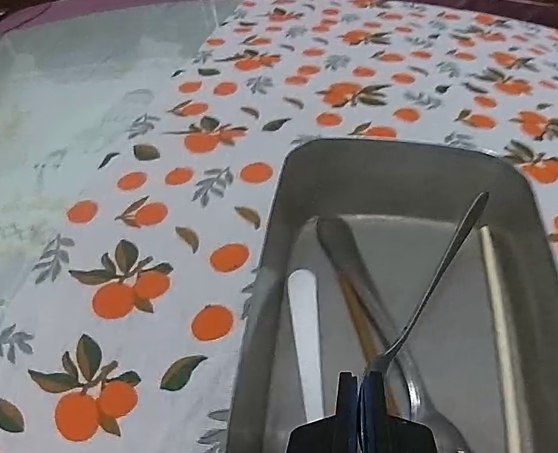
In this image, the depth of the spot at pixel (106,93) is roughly 0.421 m.
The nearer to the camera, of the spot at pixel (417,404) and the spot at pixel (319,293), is the spot at pixel (417,404).
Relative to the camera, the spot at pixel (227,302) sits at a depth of 0.226 m.
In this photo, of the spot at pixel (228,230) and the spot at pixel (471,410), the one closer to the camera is the spot at pixel (471,410).
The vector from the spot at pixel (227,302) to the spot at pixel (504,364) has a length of 0.140 m.
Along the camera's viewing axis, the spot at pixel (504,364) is 0.183 m out.
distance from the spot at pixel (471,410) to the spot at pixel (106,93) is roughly 0.420 m
